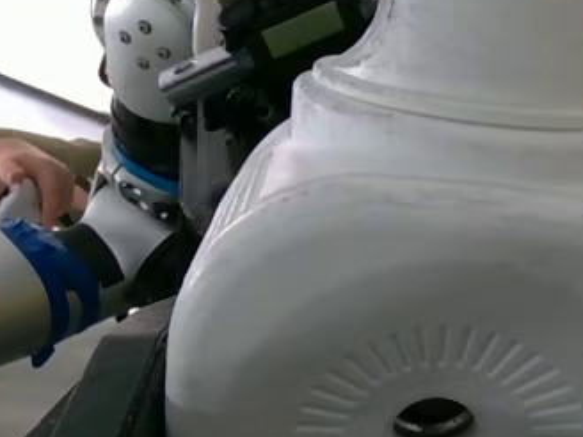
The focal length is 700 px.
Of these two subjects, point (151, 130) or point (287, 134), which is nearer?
point (287, 134)

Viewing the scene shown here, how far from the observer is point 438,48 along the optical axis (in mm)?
65

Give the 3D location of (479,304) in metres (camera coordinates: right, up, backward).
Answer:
(0.017, -0.008, -0.063)

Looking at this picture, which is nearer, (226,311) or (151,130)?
(226,311)

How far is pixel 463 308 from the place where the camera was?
6.3cm

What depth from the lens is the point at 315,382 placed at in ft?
0.220

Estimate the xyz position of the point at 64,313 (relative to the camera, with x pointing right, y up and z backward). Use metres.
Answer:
(-0.103, -0.044, -0.323)

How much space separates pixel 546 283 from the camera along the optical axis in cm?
6.1

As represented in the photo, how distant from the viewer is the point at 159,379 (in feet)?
0.245

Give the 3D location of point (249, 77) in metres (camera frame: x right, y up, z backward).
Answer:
(-0.010, 0.036, -0.178)

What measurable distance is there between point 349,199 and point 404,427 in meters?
0.028

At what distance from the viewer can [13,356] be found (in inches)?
12.42

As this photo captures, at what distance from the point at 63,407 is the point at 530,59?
0.058m

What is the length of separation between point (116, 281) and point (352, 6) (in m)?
0.213

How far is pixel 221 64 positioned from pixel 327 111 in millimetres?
117

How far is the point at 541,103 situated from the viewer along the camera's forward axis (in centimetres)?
6.5

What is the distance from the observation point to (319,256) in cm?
6.2

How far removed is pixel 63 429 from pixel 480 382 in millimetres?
41

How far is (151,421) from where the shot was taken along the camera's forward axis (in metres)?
0.071

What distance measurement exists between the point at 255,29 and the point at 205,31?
1.05 inches
